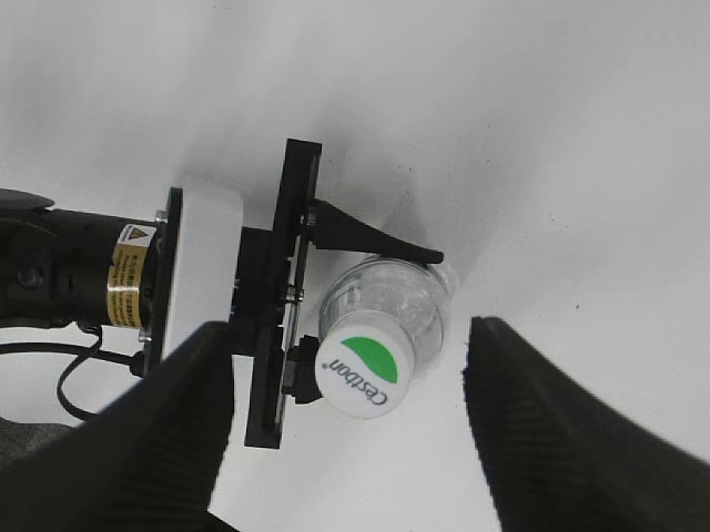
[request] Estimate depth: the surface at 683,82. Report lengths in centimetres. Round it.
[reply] approximately 32 centimetres
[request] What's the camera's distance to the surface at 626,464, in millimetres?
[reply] approximately 68 millimetres
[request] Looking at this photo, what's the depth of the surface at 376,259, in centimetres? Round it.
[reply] approximately 26 centimetres
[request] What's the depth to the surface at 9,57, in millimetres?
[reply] approximately 384 millimetres
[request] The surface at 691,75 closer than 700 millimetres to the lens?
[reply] yes
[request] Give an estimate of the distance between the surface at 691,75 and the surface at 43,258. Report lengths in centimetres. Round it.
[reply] approximately 36 centimetres
